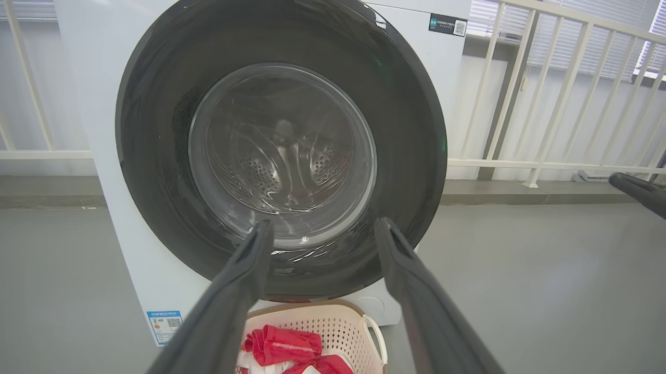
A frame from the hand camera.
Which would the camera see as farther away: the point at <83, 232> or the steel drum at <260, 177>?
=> the point at <83, 232>
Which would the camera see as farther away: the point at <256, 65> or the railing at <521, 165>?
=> the railing at <521, 165>
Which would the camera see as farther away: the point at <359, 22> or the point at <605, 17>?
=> the point at <605, 17>
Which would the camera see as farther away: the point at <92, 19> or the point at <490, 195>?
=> the point at <490, 195>
